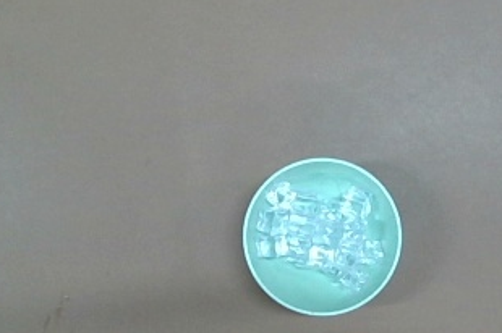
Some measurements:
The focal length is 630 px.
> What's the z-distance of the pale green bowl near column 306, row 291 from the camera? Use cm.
56.0 cm
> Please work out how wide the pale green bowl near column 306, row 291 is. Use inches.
5.3 in
